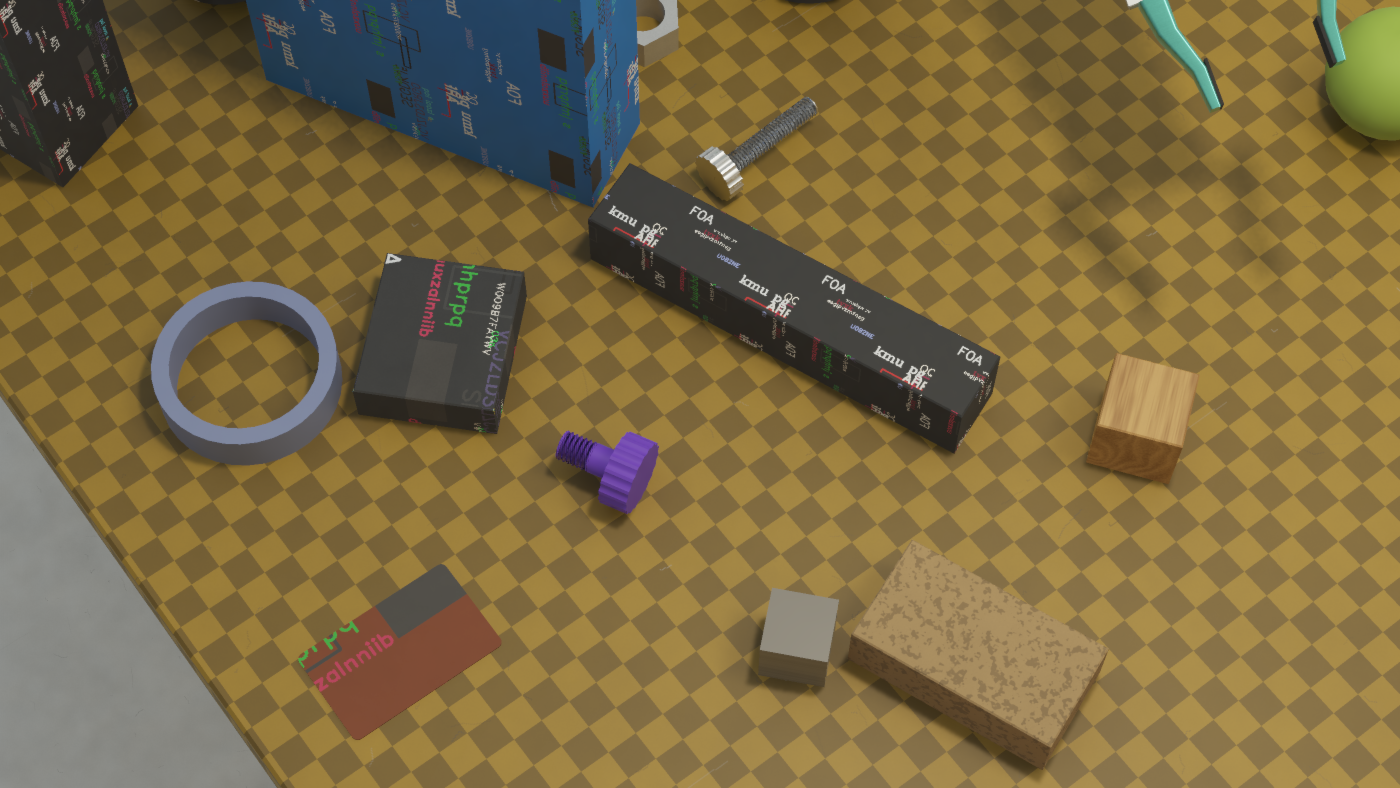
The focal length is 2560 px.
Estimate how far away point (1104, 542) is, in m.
1.28
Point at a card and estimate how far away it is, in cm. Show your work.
Location: (399, 651)
Opposite edges: (326, 699), (472, 602)
Apparent size = sqrt((472 - 326)^2 + (699 - 602)^2) = 175 px
Real size ≈ 8.5 cm
Distance from the camera = focal length * real size / apparent size = 2560 * 8.5 / 175 = 124.3 cm
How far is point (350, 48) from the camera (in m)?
1.33
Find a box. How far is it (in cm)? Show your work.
Location: (793, 307)
Opposite edges: (600, 203), (982, 408)
Apparent size = sqrt((982 - 600)^2 + (408 - 203)^2) = 434 px
Real size ≈ 22.3 cm
Distance from the camera = focal length * real size / apparent size = 2560 * 22.3 / 434 = 131.5 cm
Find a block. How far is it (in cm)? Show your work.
Location: (1143, 418)
Opposite edges: (1129, 473), (1157, 363)
Apparent size = sqrt((1157 - 1129)^2 + (473 - 363)^2) = 114 px
Real size ≈ 5.7 cm
Distance from the camera = focal length * real size / apparent size = 2560 * 5.7 / 114 = 128.0 cm
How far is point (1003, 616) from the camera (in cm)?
122.2
